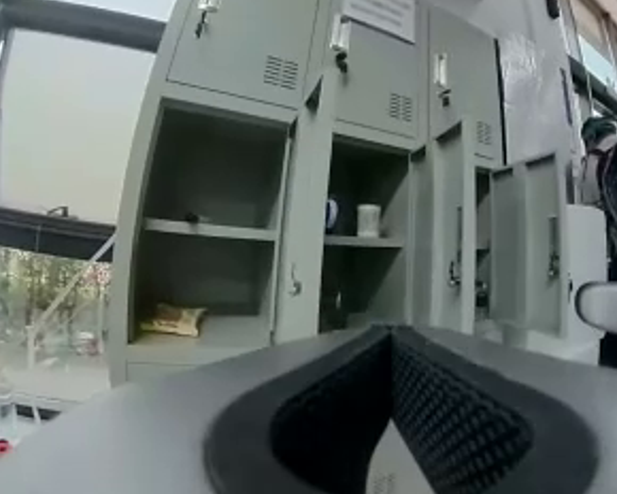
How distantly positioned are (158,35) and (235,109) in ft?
3.12

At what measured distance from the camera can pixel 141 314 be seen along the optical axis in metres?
0.66

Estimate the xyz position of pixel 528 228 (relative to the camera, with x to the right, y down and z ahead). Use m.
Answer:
(0.518, -0.023, 0.653)

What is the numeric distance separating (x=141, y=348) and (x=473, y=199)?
58.4 cm

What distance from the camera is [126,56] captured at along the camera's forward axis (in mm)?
1159

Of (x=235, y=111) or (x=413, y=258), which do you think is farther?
(x=413, y=258)

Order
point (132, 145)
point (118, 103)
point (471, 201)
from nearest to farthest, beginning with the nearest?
point (471, 201)
point (132, 145)
point (118, 103)

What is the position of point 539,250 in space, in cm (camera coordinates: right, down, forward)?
(51.9, 3.0, 62.0)

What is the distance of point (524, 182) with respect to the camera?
0.66 meters

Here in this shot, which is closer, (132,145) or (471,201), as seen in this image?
(471,201)

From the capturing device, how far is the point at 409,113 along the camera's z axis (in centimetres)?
68.7

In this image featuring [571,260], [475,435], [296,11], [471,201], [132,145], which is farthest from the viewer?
[571,260]

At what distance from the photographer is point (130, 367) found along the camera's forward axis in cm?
53.0

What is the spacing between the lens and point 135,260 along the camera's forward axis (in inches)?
21.50

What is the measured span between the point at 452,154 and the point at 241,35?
1.565 feet

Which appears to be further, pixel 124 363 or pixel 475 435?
pixel 124 363

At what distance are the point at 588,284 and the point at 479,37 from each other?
3.286 ft

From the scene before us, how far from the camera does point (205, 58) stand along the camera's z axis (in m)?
0.54

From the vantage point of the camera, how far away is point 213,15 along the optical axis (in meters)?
0.54

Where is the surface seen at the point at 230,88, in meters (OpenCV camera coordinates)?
(-0.157, -0.287, 0.564)

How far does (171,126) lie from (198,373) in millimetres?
769

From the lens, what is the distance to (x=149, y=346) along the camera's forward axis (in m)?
0.54

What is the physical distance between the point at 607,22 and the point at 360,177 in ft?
20.07
